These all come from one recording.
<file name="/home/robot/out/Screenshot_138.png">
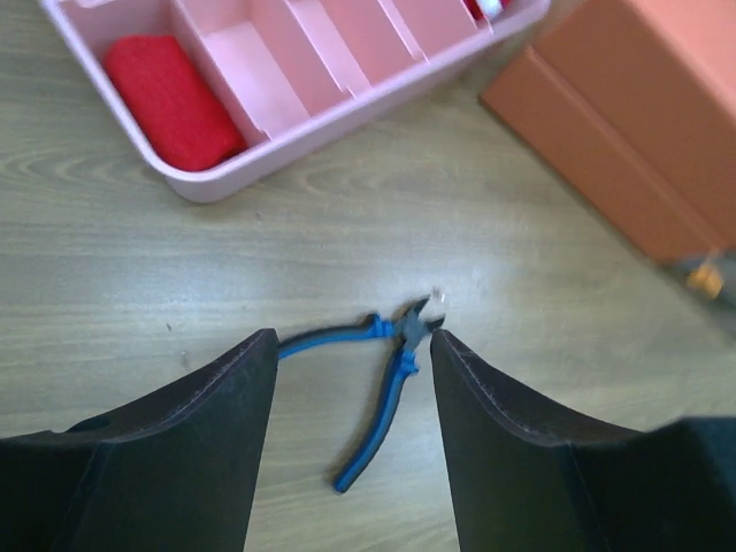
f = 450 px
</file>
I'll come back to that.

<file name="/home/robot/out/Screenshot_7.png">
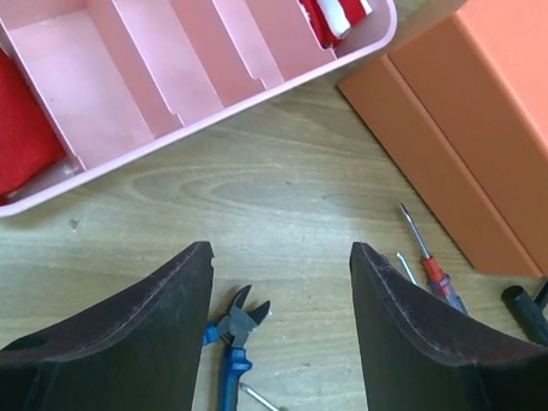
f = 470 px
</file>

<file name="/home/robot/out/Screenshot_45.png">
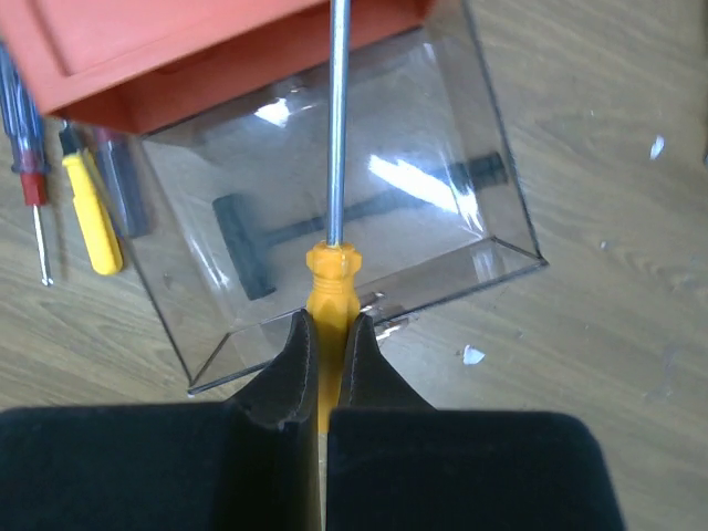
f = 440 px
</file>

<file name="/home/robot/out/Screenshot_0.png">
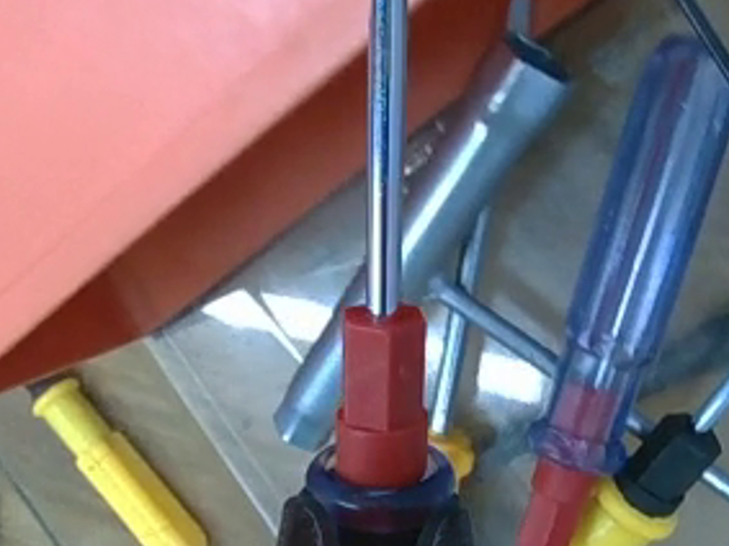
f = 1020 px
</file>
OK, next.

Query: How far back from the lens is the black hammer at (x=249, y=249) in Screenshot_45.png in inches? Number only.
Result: 12.3
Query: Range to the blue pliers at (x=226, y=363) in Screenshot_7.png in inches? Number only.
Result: 13.3
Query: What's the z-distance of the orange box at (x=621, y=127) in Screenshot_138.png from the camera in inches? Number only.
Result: 13.4
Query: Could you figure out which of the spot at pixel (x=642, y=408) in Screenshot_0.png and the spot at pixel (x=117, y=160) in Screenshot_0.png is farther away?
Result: spot at pixel (x=642, y=408) in Screenshot_0.png
